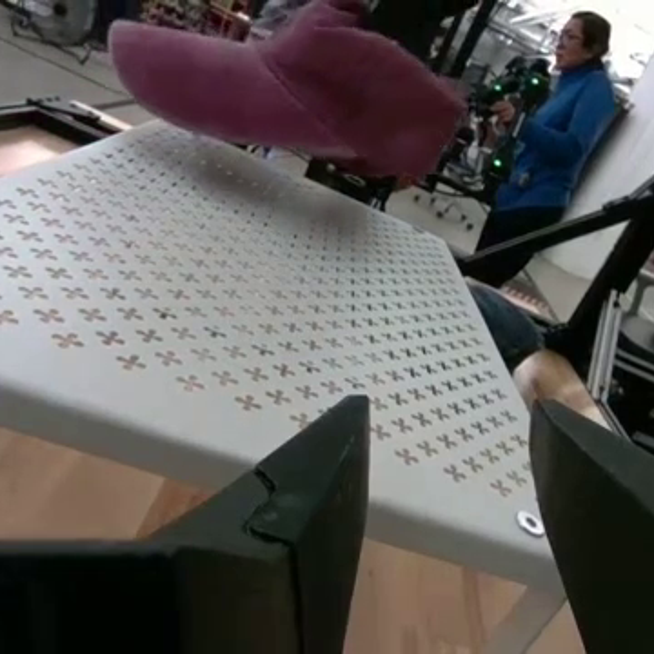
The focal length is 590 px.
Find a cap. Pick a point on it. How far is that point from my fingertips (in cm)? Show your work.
Where the fingertips would meet: pixel (455, 436), depth: about 11.0 cm
Cap: pixel (287, 82), depth: about 30.7 cm
Ahead = object depth - fingertip depth = 30.7 - 11.0 = 19.7 cm
Right of the fingertips: about -6.9 cm
Down from the fingertips: about -15.0 cm
Total distance = sqrt(ahead^2 + right^2 + down^2) = sqrt(19.7^2 + (-6.9)^2 + (-15.0)^2) = 25.7 cm
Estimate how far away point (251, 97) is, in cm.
30.3
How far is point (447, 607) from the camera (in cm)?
30.5
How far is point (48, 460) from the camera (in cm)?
27.9
